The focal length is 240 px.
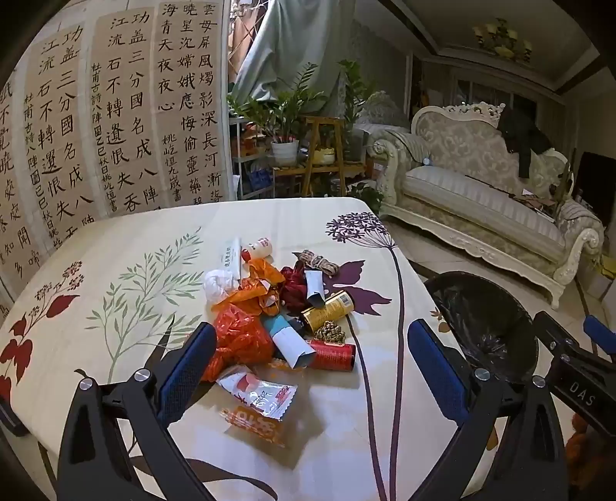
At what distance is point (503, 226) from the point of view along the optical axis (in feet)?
3.573

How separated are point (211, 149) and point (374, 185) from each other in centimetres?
124.7

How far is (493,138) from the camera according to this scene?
134.3 cm

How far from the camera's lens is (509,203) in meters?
1.081

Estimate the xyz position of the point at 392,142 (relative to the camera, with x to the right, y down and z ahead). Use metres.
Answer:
(0.565, -0.810, 1.427)

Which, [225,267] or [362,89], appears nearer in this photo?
[225,267]

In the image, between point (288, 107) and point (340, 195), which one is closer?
point (288, 107)

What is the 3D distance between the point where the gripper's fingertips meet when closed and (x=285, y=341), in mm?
56

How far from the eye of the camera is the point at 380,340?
215 mm

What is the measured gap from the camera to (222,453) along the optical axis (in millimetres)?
122

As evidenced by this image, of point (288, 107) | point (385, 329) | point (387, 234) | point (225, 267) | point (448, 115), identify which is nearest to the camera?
point (385, 329)

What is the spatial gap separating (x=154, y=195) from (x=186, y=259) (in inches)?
29.53

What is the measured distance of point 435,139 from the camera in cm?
170.1

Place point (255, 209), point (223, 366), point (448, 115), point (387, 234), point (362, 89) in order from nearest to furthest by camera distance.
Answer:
1. point (223, 366)
2. point (387, 234)
3. point (255, 209)
4. point (362, 89)
5. point (448, 115)

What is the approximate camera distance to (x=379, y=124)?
9.277ft

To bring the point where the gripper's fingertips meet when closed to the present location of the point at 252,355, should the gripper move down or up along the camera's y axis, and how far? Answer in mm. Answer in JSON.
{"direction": "down", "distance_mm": 42}

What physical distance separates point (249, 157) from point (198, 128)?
0.487 metres

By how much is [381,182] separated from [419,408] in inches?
65.97

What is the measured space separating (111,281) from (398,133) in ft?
5.735

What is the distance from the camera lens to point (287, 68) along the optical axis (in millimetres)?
1160

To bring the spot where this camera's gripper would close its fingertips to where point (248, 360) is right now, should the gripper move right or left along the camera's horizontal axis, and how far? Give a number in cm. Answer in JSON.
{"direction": "left", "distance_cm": 5.1}

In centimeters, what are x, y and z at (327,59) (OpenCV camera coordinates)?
(11.0, -136.6, 119.2)

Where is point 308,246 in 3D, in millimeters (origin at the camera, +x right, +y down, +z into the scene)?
(-3, -18, 350)

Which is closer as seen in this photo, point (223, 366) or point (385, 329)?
point (223, 366)

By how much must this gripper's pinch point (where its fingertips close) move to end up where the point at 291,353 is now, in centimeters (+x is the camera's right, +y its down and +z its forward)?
(-1.3, 3.2, 2.7)

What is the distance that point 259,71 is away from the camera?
1030 mm

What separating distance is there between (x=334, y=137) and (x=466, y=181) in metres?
0.961
